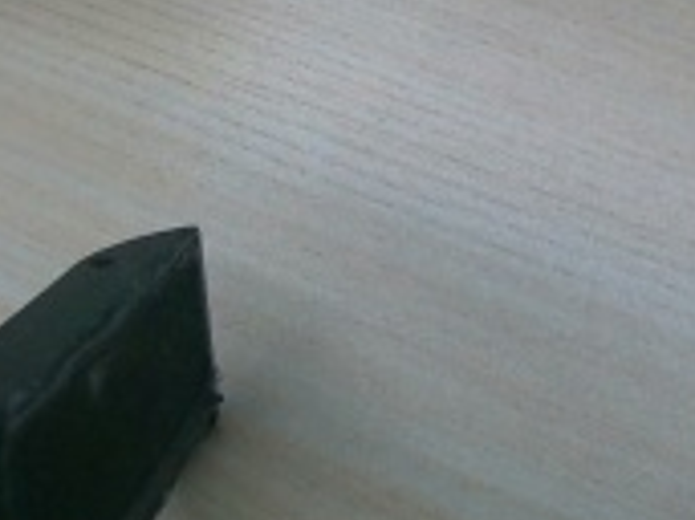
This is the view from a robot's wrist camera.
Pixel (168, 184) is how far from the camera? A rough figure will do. 0.12m
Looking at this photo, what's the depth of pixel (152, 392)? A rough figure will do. 0.08m
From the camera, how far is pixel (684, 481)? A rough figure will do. 0.09m
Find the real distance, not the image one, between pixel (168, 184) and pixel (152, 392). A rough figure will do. 0.05m
